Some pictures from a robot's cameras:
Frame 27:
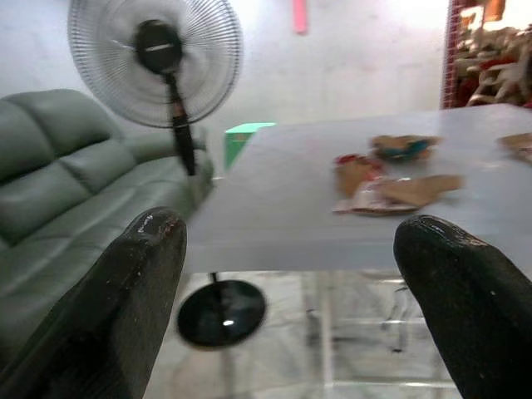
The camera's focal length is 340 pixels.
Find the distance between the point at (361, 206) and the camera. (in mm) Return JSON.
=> {"result_mm": 476}
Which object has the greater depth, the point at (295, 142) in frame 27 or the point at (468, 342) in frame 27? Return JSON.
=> {"result": "point at (295, 142) in frame 27"}
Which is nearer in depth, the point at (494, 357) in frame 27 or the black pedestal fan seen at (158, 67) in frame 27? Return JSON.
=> {"result": "point at (494, 357) in frame 27"}
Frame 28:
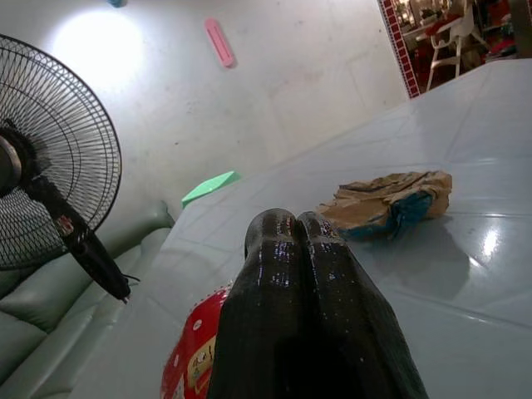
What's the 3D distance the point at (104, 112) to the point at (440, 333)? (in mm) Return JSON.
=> {"result_mm": 643}
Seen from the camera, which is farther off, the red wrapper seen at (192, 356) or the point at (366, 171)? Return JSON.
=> {"result": "point at (366, 171)"}
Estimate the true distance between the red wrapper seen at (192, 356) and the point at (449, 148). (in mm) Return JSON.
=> {"result_mm": 407}
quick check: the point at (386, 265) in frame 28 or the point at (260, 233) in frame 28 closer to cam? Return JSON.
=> {"result": "point at (260, 233) in frame 28"}
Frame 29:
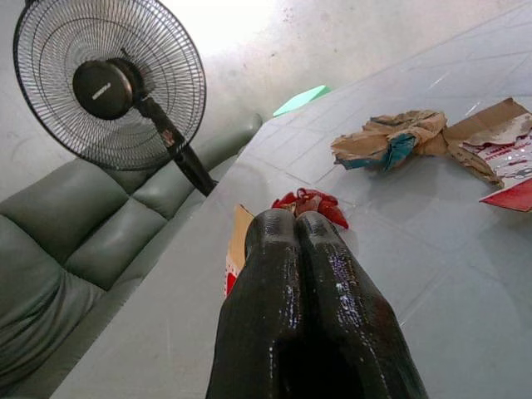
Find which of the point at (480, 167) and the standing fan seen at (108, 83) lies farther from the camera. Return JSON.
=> {"result": "standing fan seen at (108, 83)"}
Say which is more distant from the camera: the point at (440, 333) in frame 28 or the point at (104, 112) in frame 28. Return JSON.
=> {"result": "point at (104, 112) in frame 28"}
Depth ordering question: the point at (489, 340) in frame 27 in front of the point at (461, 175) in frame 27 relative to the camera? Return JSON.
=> {"result": true}
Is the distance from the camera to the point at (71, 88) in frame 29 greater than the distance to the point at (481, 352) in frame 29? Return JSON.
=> {"result": true}
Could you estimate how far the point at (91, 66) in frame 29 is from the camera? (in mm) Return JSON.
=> {"result_mm": 705}
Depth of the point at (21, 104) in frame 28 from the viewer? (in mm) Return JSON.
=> {"result_mm": 613}
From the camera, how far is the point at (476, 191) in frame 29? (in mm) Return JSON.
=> {"result_mm": 263}
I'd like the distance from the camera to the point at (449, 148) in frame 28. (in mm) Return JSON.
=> {"result_mm": 438}
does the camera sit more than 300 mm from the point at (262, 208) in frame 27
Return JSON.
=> {"result": true}
